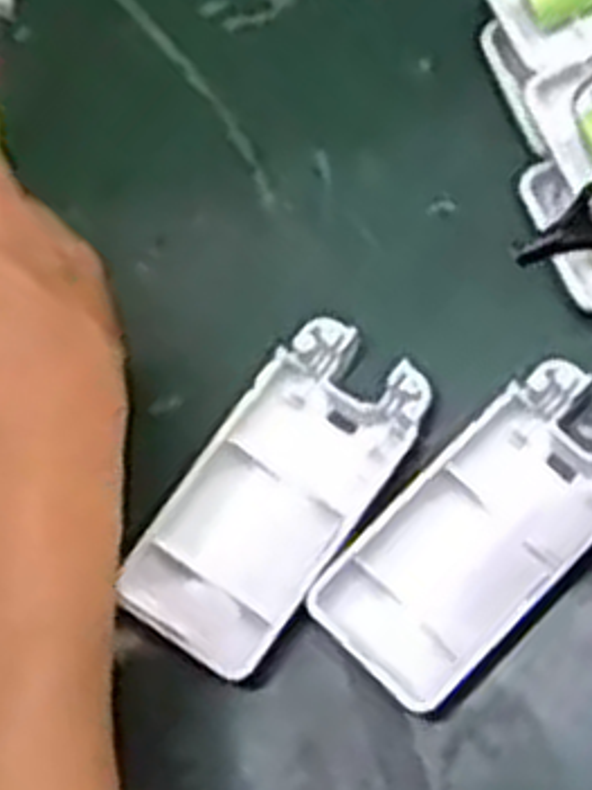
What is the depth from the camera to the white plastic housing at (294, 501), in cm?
45.4
